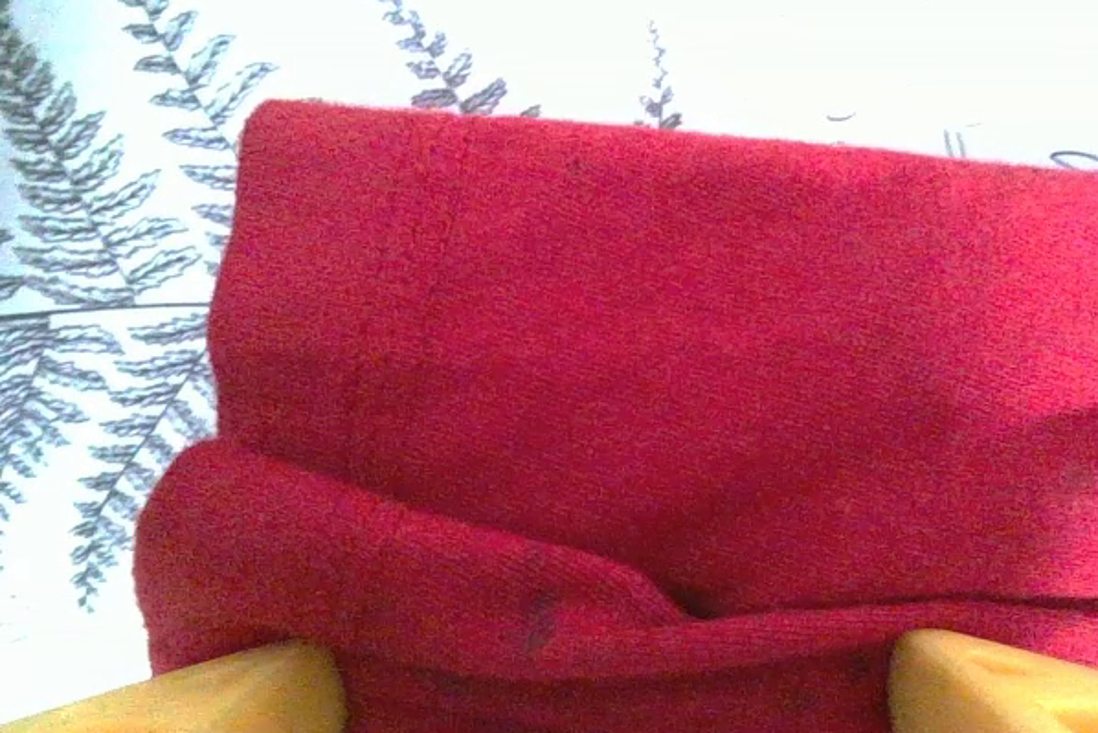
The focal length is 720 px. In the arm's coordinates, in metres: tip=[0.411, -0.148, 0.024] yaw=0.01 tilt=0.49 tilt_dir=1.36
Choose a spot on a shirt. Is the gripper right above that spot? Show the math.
Shirt: pixel (606, 423)
Where the gripper would land: (607, 667)
Error right in the picture ≈ 0.000 m
Error up in the picture ≈ 0.032 m
Picture right, in the arm's axes = (cos(yaw), sin(yaw)) = (cos(0.01), sin(0.01)) = (1.000, 0.010)
Picture up, in the arm's axes = (-sin(yaw), cos(yaw)) = (-0.010, 1.000)
Move = error right × picture right + error up × picture up = 0.000 × (1.000, 0.010) + 0.032 × (-0.010, 1.000) = (0.000, 0.032) m
Goal = tip + move = (0.411, -0.148) + (0.000, 0.032) = (0.411, -0.116) m
Distance to move = √(0.000² + 0.032²) = 0.032 m
Lined up (within 0.02 m)? 0.032 ≥ 0.02, so no
